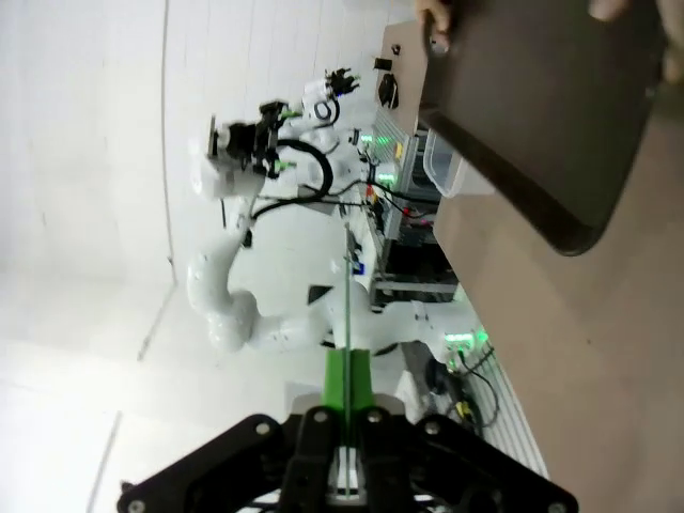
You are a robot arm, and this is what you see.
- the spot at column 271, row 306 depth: 387.4 cm.
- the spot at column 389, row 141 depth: 209.9 cm.
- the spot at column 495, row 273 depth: 69.5 cm.
